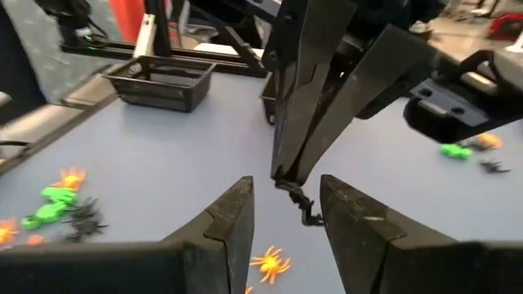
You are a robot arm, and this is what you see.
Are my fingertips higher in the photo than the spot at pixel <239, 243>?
Yep.
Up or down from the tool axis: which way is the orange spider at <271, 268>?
down
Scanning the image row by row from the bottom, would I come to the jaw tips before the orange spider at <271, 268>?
Nope.
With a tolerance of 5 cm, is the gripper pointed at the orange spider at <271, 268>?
Nope.
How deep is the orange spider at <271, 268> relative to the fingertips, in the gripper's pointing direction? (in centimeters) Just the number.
8.6
